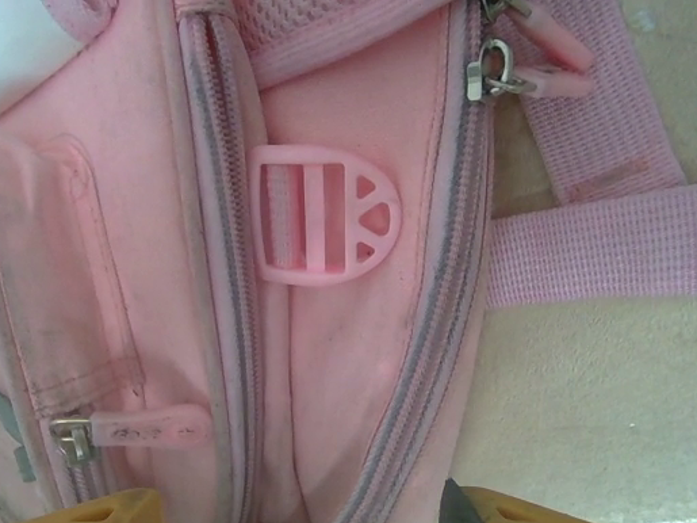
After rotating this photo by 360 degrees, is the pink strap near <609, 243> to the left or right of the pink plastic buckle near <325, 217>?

right

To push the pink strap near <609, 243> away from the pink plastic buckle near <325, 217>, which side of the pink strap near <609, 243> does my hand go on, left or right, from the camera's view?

left

